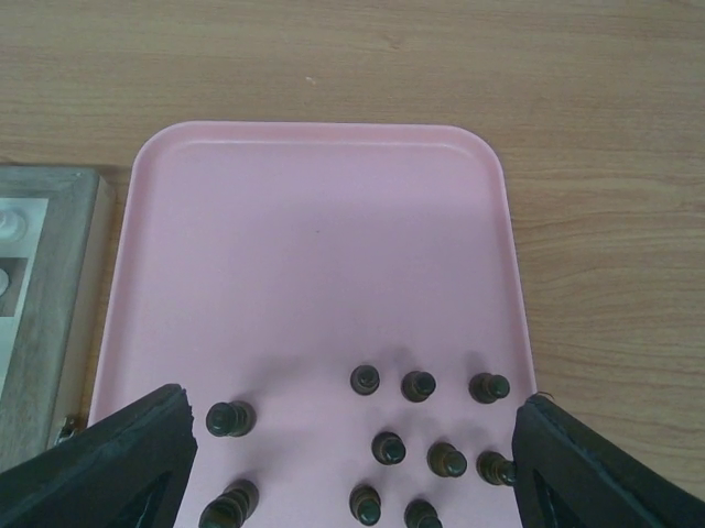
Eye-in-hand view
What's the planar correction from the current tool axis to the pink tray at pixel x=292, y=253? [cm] Shift 3.9 cm to the left and 3.2 cm down.
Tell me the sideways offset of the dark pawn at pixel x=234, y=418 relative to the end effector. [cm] Looks like 5.1 cm to the left.
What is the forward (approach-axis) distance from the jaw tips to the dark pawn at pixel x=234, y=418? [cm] About 6.0 cm.
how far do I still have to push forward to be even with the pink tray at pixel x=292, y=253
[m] Looks like 0.156 m.
